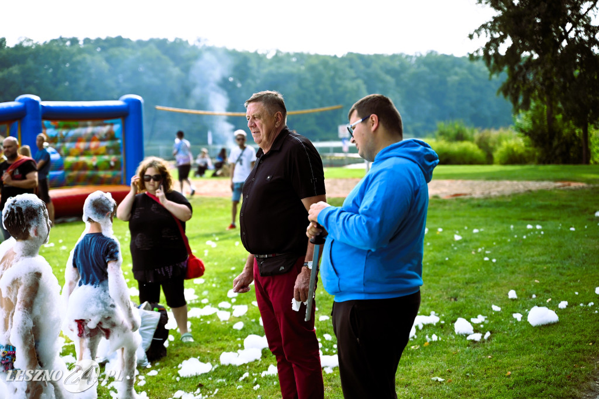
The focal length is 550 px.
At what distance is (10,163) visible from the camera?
824 centimetres

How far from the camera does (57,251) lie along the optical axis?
9.66m

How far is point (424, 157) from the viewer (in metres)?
2.58

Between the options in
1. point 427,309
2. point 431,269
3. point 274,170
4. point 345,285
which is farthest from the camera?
point 431,269

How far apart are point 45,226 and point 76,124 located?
1221cm

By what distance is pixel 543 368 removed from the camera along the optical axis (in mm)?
4203

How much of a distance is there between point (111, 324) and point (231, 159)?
805 centimetres

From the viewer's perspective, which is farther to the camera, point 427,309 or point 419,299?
point 427,309

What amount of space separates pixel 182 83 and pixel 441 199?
2560 inches

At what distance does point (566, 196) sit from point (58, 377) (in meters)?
13.0

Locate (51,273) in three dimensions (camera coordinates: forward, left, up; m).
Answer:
(3.08, 1.38, -0.41)

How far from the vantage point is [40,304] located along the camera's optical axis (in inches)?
116

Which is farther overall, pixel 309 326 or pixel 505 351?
pixel 505 351

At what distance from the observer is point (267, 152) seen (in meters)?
3.30

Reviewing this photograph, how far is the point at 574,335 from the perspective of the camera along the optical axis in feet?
15.6

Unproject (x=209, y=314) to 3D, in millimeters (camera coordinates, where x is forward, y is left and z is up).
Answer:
(6094, 1000, -1269)

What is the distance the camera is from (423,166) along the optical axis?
2.57 m

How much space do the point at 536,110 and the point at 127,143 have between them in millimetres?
20641

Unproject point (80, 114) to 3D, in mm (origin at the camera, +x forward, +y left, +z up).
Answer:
(14109, 5612, 2173)

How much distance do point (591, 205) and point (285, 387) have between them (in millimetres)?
10395

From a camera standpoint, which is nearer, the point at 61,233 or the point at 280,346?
the point at 280,346

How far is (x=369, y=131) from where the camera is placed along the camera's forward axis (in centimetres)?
262

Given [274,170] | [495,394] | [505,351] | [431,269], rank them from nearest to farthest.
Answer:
[274,170] → [495,394] → [505,351] → [431,269]
